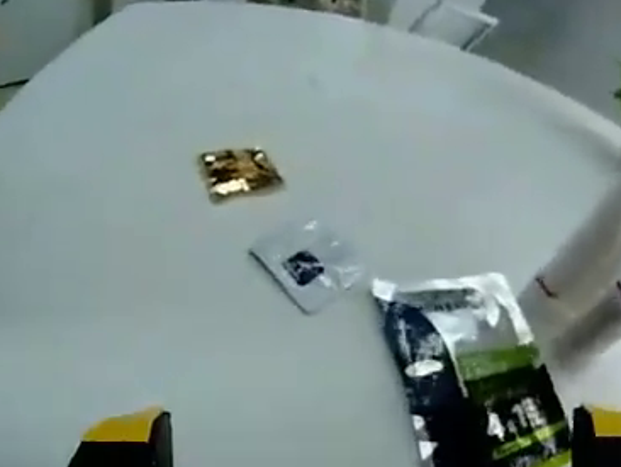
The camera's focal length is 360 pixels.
What is the Euclidean distance between the dark green pouch at (469, 388) and the gold packet at (236, 172)? [inches] Return JSON. -> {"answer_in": 9.5}
I want to know how far the spot at (151, 87) is from the spot at (562, 367). [inches] Return JSON. -> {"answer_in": 20.4}
does the gold packet at (236, 172) sit further than 6 inches away from the lens
Return JSON. -> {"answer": true}
So how far away from us is the spot at (418, 126) in this picture? [inches] Return JSON. -> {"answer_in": 17.3}
How far from the camera would you say the dark green pouch at (469, 388) is? [inches] Return JSON. -> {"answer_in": 7.6}
Where along the depth axis is the spot at (151, 87), counting from the camera? [inches] Return JSON. -> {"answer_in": 15.4}
distance the spot at (523, 19) and the spot at (616, 78)
[inches] Return JSON. -> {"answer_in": 41.0}
